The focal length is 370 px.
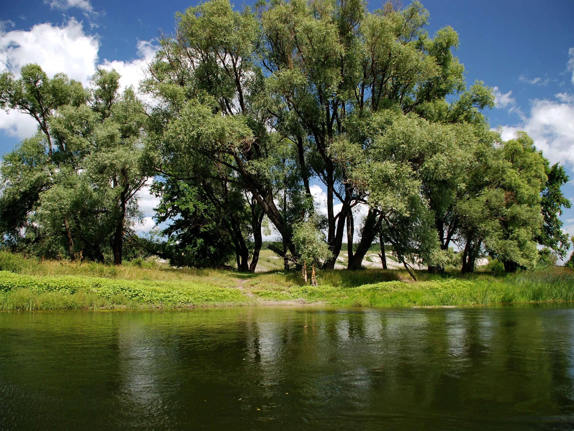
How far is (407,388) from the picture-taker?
509 cm

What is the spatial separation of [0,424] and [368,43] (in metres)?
26.4

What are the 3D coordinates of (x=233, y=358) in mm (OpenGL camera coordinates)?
(-985, -2611, -6870)

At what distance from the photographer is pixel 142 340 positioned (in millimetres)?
8326

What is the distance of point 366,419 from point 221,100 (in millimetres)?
25768

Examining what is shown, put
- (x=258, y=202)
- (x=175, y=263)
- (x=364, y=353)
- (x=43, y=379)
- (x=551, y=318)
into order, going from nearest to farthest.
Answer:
(x=43, y=379) → (x=364, y=353) → (x=551, y=318) → (x=258, y=202) → (x=175, y=263)

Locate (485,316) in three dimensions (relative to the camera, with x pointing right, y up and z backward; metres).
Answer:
(6.78, -3.44, -12.81)

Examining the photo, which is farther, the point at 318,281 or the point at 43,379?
the point at 318,281

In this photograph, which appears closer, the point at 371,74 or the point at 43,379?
the point at 43,379

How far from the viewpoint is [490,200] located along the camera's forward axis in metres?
29.4

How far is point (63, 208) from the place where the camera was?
26.9 m

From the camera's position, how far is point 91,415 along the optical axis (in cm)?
425

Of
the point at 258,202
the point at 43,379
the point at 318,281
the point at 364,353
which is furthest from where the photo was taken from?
the point at 258,202

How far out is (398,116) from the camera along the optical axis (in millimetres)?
24458

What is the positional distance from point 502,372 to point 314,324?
5.95 metres

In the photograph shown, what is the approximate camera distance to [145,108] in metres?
28.4

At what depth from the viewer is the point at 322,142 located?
1110 inches

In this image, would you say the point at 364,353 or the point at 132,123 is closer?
the point at 364,353

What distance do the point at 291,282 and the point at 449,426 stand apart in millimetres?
19808

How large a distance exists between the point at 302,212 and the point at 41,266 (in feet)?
53.2

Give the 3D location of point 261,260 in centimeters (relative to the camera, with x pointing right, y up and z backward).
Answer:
(-323, -576, -4762)

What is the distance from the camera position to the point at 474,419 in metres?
4.09

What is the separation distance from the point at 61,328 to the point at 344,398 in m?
8.37
